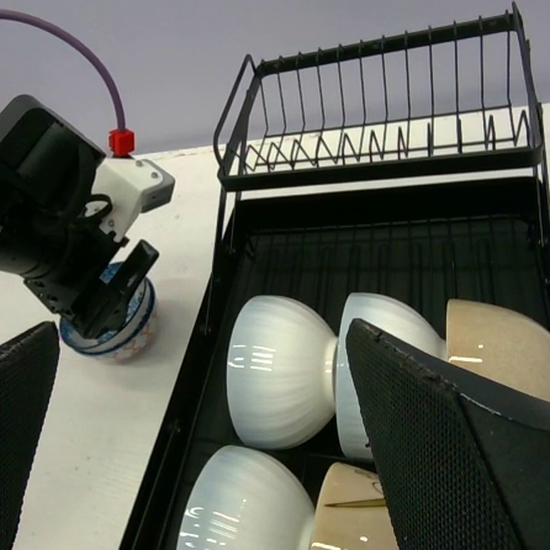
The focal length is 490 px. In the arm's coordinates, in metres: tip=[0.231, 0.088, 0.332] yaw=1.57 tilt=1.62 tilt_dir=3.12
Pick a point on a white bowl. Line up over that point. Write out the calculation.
White bowl: at (280, 352)
Spot straight below the gripper: (320, 487)
Offset right in the image ≈ -0.012 m
Offset up in the image ≈ 0.087 m
Image right, in the arm's axes = (cos(yaw), sin(yaw)) = (cos(1.57), sin(1.57)) = (0.001, 1.000)
Image up, in the arm's axes = (-sin(yaw), cos(yaw)) = (-1.000, 0.001)
Move = offset right × image right + offset up × image up = -0.012 × (0.001, 1.000) + 0.087 × (-1.000, 0.001) = (-0.087, -0.012) m
Goal = tip + move = (0.231, 0.088) + (-0.087, -0.012) = (0.144, 0.076) m
Length of the move = √((-0.087)² + (-0.012)²) = 0.088 m
Lined up already (within 0.02 m)? 0.088 ≥ 0.02, so no
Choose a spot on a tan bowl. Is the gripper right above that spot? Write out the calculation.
Tan bowl: at (497, 343)
Spot straight below the gripper: (320, 487)
Offset right in the image ≈ 0.113 m
Offset up in the image ≈ 0.063 m
Image right, in the arm's axes = (cos(yaw), sin(yaw)) = (cos(1.57), sin(1.57)) = (0.001, 1.000)
Image up, in the arm's axes = (-sin(yaw), cos(yaw)) = (-1.000, 0.001)
Move = offset right × image right + offset up × image up = 0.113 × (0.001, 1.000) + 0.063 × (-1.000, 0.001) = (-0.063, 0.113) m
Goal = tip + move = (0.231, 0.088) + (-0.063, 0.113) = (0.168, 0.201) m
Length of the move = √((-0.063)² + 0.113²) = 0.129 m
Lined up (within 0.02 m)? 0.129 ≥ 0.02, so no
